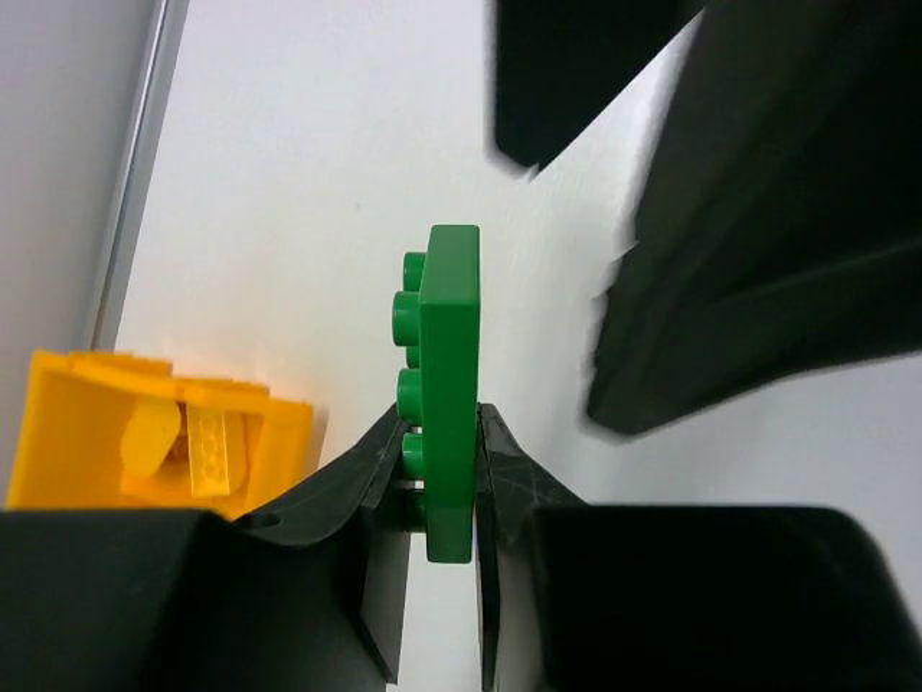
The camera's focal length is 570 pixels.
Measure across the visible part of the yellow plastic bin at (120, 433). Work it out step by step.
Physical size ≈ 18.6 cm
Edge pixels: (22, 429), (308, 442)
Size in the image = √((308 - 22)² + (442 - 429)²) = 286 px
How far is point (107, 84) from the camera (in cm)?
43.2
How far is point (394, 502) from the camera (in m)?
0.097
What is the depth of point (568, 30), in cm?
11.2
